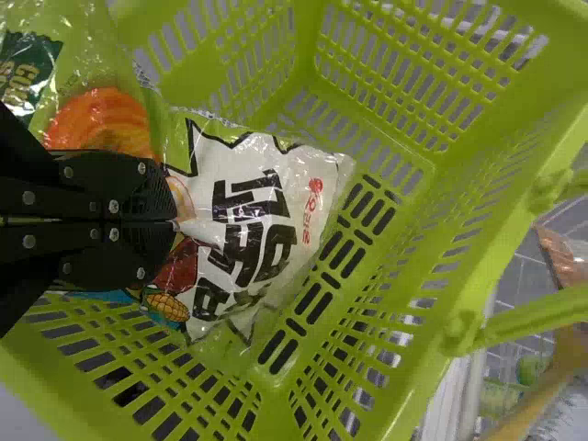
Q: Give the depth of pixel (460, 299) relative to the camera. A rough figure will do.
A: Close to 17 cm.
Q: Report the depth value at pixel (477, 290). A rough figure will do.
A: 17 cm, roughly.
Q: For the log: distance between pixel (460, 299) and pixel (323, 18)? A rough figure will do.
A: Roughly 26 cm.
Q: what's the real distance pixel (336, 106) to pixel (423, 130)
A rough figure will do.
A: 9 cm
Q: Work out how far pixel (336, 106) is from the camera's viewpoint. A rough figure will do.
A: About 38 cm.
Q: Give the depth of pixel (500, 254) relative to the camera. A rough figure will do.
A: Close to 17 cm.
